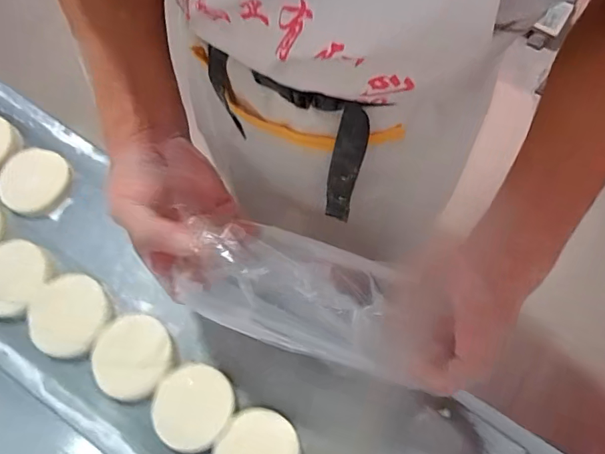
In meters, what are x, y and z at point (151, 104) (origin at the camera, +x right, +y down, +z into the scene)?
(-0.125, -0.103, 0.397)

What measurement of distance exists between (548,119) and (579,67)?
0.144 feet

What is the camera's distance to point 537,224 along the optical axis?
35.5 centimetres

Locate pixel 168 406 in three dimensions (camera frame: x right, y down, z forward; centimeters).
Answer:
(-14.2, 19.4, 51.8)

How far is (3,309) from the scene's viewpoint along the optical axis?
559 mm

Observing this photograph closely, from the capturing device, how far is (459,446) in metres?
0.51

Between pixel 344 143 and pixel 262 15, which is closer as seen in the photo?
pixel 262 15

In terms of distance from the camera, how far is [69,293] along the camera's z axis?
0.57 meters

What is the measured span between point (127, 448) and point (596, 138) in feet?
1.84

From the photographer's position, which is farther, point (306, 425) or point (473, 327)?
point (306, 425)

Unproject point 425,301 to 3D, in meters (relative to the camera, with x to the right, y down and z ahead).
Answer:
(0.105, 0.063, 0.382)

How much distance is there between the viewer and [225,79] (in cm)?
46.4

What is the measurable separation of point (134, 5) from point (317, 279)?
0.27 meters

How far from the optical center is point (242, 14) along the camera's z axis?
13.10 inches

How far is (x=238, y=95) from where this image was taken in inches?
18.38

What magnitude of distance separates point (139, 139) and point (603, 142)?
0.37 meters

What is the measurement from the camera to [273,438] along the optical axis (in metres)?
0.51

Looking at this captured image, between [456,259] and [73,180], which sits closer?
[456,259]

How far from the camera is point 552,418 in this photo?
1.41 m

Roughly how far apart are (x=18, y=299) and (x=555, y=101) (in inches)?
23.46

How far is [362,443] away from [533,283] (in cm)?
28.1

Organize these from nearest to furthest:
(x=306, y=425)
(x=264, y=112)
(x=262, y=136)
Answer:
(x=264, y=112), (x=306, y=425), (x=262, y=136)

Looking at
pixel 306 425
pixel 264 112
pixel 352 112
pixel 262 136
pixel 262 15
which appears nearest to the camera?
pixel 262 15
